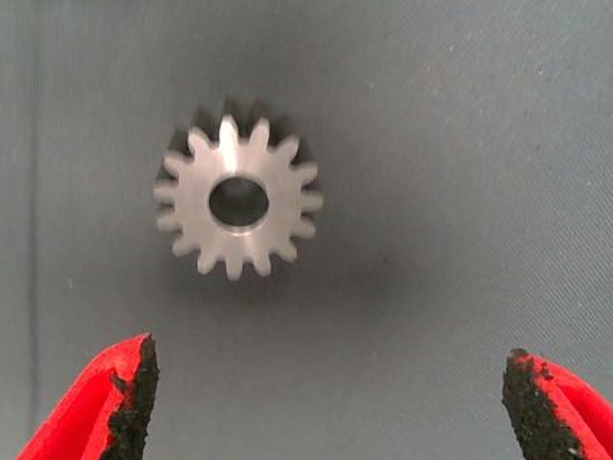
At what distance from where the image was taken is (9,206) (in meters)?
0.161

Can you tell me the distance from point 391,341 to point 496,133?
7.9cm

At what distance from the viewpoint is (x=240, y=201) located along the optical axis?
147mm

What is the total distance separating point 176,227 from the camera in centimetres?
14.4

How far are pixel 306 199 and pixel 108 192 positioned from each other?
6.1 centimetres

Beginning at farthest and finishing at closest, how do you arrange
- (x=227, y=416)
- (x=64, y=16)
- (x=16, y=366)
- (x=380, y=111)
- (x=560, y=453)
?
(x=227, y=416), (x=16, y=366), (x=380, y=111), (x=64, y=16), (x=560, y=453)

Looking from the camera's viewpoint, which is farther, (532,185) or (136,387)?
(532,185)

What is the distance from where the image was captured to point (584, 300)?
0.665 ft

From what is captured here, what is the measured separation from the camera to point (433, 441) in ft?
0.735

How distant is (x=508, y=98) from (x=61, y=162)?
131 mm

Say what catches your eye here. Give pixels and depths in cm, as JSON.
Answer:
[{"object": "smaller gear", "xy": [237, 196], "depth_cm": 14.7}]

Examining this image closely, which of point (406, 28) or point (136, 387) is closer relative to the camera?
point (136, 387)

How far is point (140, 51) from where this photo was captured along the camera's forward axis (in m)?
0.148

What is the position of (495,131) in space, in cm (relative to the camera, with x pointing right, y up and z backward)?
(5.6, 2.9, -17.1)

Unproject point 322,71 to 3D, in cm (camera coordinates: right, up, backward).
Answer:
(0.4, 4.4, -15.7)

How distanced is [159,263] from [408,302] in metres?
0.084

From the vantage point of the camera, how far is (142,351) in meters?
0.088

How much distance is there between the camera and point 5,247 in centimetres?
16.6
